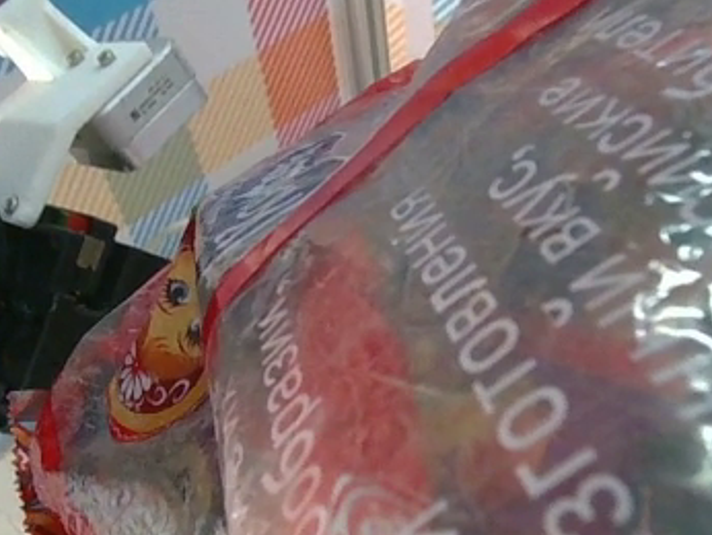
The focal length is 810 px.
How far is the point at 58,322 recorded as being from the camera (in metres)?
0.228

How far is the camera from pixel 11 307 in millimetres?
241

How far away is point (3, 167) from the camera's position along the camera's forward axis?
25.4 centimetres

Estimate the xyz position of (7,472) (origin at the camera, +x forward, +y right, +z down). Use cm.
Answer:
(64.0, -27.4, 16.2)

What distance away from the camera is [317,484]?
0.062 metres

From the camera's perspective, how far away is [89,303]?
0.242 meters

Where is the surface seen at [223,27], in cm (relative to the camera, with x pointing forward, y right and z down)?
(70.0, -11.3, -20.4)

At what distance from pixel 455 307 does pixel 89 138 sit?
22.0cm

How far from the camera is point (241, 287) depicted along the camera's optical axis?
0.293ft

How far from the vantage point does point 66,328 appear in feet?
0.753

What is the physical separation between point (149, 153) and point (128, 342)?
134 millimetres

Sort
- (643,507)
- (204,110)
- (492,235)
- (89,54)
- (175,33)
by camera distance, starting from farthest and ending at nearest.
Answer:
1. (204,110)
2. (175,33)
3. (89,54)
4. (492,235)
5. (643,507)

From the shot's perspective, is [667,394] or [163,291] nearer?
[667,394]

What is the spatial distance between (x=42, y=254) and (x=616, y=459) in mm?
221

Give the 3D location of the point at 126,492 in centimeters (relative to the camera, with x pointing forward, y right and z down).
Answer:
(12.5, -3.5, 3.5)

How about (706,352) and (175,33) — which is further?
(175,33)

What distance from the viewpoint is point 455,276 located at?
69 millimetres

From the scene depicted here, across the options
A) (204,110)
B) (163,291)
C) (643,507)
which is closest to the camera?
(643,507)

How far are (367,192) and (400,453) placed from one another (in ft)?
0.114

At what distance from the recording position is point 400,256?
75 millimetres

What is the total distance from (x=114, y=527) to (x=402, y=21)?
705mm

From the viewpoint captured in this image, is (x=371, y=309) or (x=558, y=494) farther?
(x=371, y=309)
